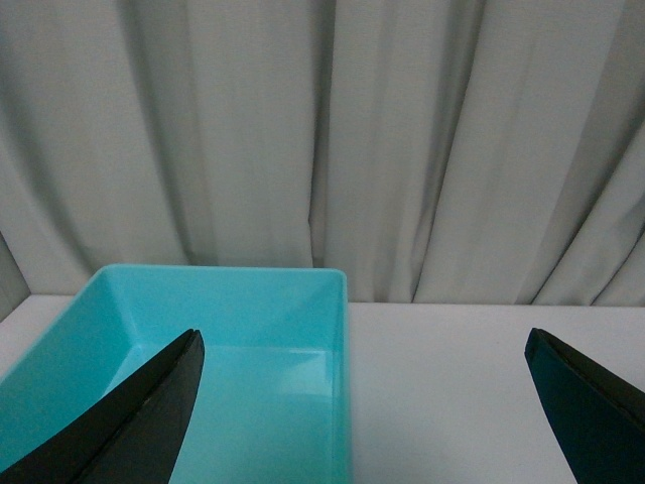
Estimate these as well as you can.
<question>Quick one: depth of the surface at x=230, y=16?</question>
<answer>around 31.7 centimeters</answer>
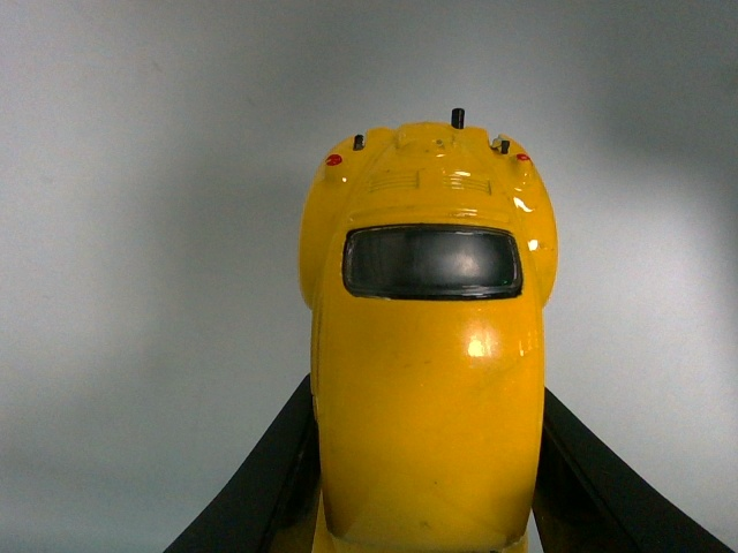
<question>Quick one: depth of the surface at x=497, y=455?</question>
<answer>around 6.8 centimeters</answer>
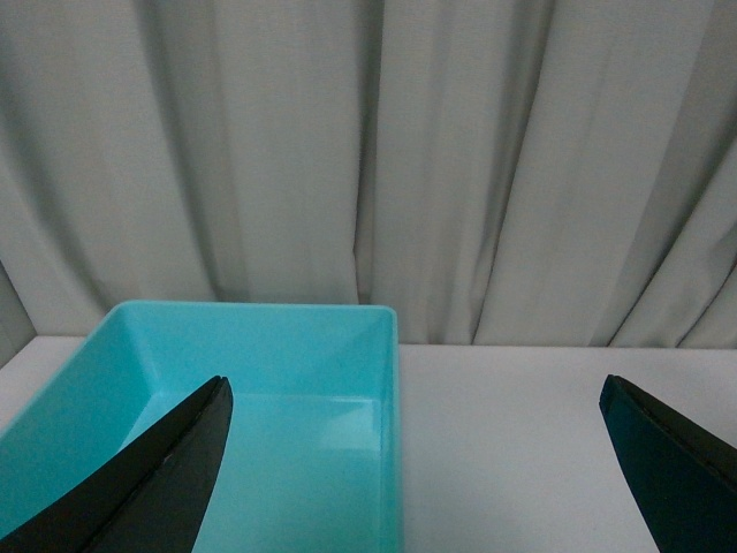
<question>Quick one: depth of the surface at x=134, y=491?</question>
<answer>around 6.6 centimeters</answer>
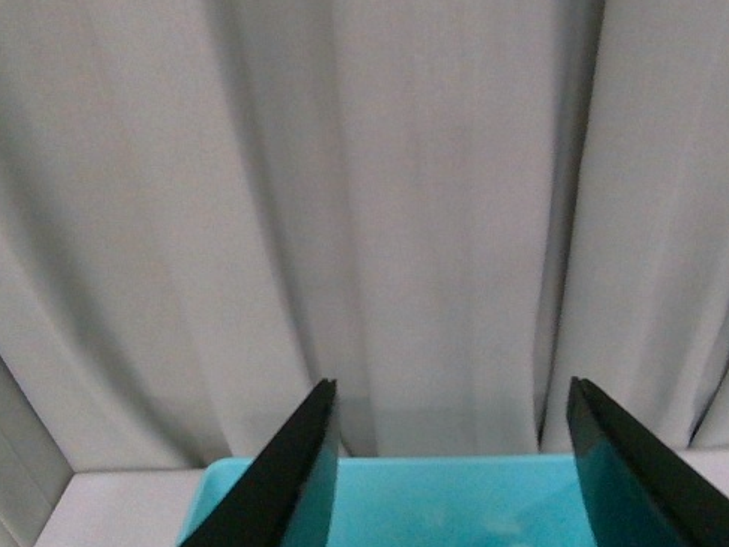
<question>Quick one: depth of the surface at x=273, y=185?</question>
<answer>around 31.8 centimeters</answer>
